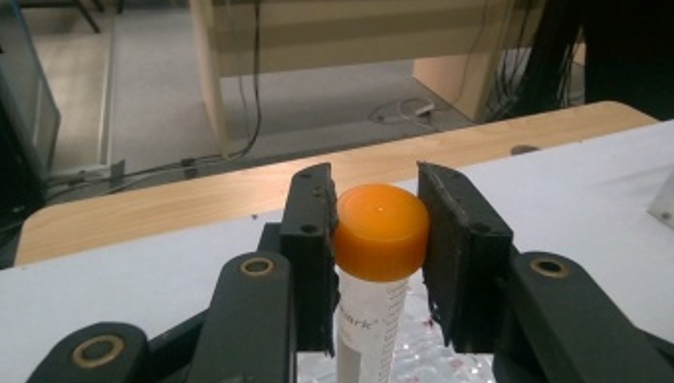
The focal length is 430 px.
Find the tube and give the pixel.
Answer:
(367, 348)

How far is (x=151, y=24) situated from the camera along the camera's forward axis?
3.010 m

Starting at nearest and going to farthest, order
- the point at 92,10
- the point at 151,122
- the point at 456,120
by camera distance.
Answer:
the point at 151,122 < the point at 456,120 < the point at 92,10

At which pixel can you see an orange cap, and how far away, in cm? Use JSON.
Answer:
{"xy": [381, 231], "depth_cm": 9.2}

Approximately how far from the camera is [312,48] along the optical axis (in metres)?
1.523

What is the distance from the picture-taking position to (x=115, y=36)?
2804 mm

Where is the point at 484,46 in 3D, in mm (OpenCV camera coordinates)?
(601, -590, 1762)

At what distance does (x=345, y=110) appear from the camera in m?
2.062

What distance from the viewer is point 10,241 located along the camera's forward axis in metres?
1.202

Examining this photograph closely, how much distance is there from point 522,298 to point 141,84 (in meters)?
2.463

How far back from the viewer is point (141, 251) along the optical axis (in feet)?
1.119

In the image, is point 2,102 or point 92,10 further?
point 92,10

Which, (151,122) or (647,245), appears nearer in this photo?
(647,245)

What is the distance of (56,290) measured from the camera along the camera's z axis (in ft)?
1.001

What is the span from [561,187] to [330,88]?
75.69 inches

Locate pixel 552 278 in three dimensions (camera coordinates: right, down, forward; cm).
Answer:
(3.4, 1.4, 6.9)

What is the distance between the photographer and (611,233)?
0.389 meters

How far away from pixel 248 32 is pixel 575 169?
1.203m

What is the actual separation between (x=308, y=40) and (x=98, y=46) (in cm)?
182.1
